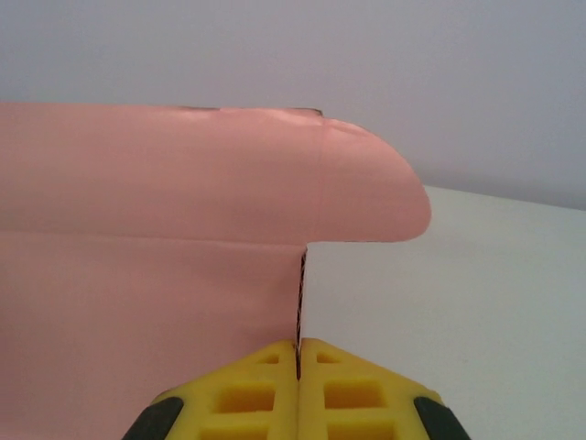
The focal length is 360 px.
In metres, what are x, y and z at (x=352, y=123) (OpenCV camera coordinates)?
(0.071, -0.120, 0.443)

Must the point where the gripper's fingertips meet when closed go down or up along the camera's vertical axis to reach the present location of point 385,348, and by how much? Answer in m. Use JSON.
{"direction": "down", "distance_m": 0.065}

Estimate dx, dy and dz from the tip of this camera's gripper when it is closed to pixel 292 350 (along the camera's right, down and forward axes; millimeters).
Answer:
(-1, -5, -10)

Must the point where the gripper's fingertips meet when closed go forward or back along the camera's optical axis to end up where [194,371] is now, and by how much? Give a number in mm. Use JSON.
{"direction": "forward", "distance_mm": 28}

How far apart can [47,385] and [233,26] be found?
375 mm

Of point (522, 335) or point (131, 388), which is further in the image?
point (522, 335)

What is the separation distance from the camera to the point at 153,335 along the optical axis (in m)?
0.12

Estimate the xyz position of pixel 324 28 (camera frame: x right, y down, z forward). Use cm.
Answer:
(3.2, -20.1, 37.4)

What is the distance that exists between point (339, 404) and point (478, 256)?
33.6 centimetres

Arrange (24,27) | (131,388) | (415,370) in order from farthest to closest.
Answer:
(24,27) → (415,370) → (131,388)

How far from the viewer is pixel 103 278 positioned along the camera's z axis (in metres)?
0.12

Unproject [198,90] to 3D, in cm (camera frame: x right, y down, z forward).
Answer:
(-12.0, -16.2, 44.5)

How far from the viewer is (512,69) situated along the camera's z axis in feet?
1.22

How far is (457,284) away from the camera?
1.081 feet

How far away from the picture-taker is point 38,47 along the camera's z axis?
1.437ft

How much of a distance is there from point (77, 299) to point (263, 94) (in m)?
0.37

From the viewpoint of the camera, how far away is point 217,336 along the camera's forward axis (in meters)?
0.12

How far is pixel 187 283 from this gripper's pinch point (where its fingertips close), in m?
0.04

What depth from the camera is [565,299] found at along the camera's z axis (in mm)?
326

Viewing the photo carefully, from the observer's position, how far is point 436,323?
0.30 m

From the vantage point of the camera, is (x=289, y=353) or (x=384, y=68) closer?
(x=289, y=353)

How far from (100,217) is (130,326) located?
3.9cm

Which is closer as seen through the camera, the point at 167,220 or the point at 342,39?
the point at 167,220

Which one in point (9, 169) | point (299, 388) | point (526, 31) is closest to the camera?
point (299, 388)

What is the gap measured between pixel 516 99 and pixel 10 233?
459mm

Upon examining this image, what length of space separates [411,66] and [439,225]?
6.88 inches

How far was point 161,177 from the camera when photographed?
0.345 ft
